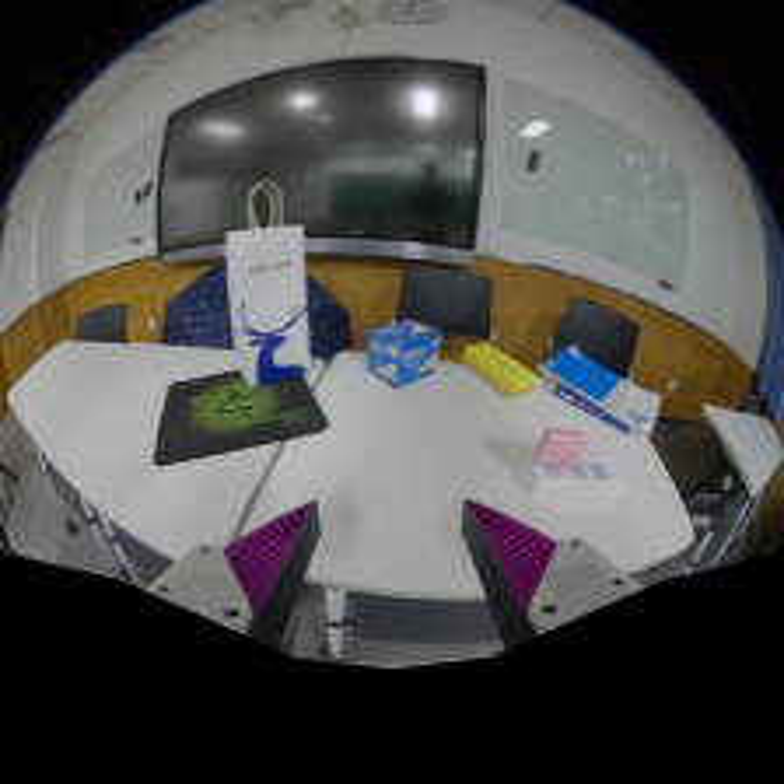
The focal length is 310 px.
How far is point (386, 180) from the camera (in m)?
1.179
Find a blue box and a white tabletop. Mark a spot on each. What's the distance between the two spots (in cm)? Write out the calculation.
Blue box: at (404, 351), depth ≈ 54.1 cm
White tabletop: at (404, 439), depth ≈ 46.0 cm
Offset in the image plane ≈ 14.3 cm
Depth offset = 54.1 - 46.0 = 8.1 cm
Straight-line distance = sqrt(offset in the image plane^2 + depth offset^2) = sqrt(14.3^2 + 8.1^2) = 16.4 cm
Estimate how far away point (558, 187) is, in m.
1.163
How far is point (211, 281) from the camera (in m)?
1.062
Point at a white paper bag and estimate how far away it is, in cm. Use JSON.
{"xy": [271, 288], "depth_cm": 47.0}
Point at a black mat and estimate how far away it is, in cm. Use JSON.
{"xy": [236, 414], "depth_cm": 45.9}
